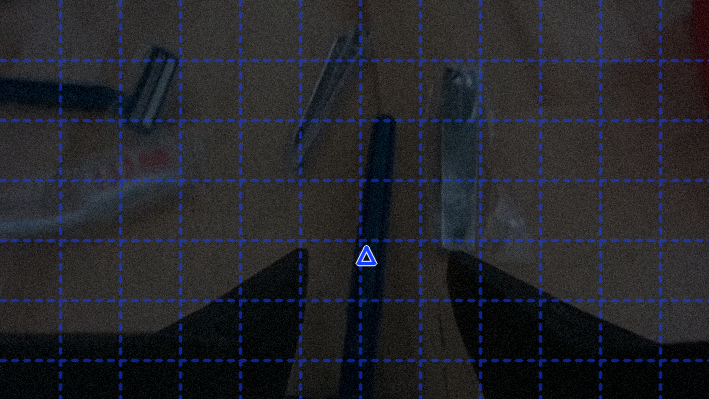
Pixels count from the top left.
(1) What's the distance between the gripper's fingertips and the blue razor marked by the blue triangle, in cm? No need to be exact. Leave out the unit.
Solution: 1
